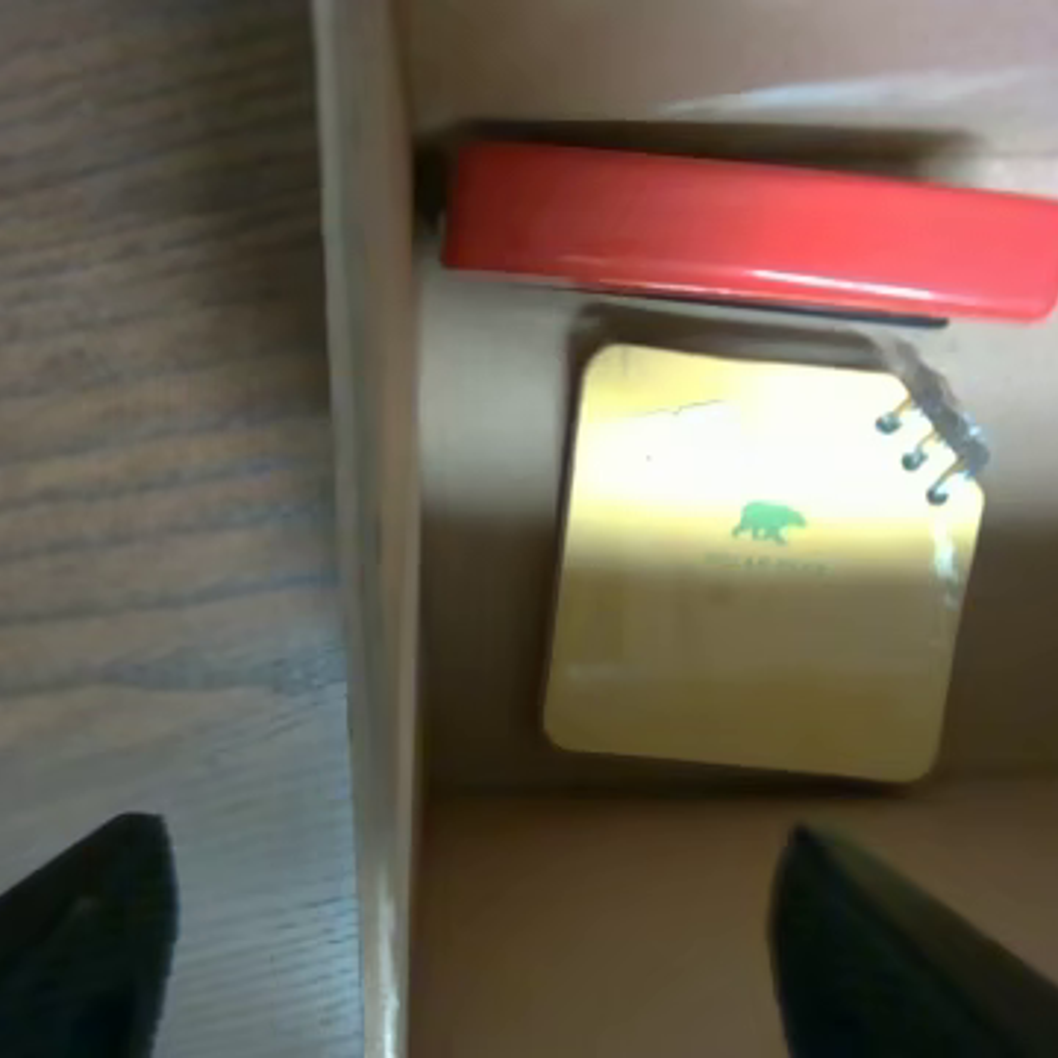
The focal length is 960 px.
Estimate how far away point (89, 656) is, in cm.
19.9
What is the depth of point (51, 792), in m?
0.203
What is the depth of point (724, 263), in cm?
16.1
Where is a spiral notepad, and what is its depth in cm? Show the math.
Pixel: (774, 495)
Edges: (747, 765), (788, 364)
Apparent size = √((788 - 747)² + (765 - 364)²) = 403 px
Actual size ≈ 8.3 cm
Depth = focal length × actual size / apparent size = 960 × 8.3 / 403 = 19.8 cm
